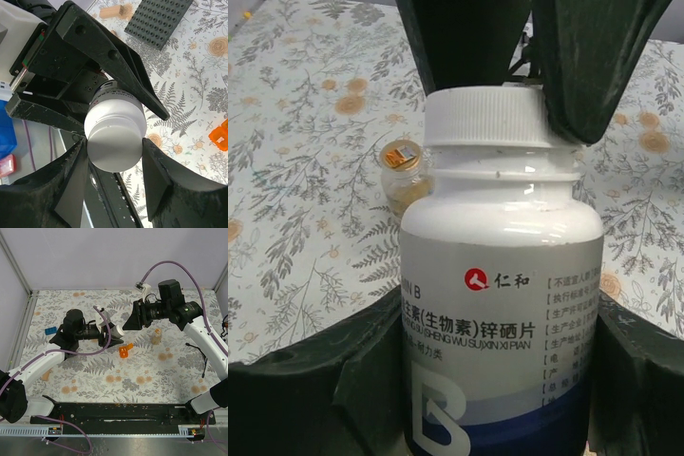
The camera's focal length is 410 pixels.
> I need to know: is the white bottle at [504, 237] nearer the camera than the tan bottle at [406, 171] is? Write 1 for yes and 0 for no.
1
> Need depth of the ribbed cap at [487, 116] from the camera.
8.4 cm
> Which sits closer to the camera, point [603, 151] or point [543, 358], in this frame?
point [543, 358]
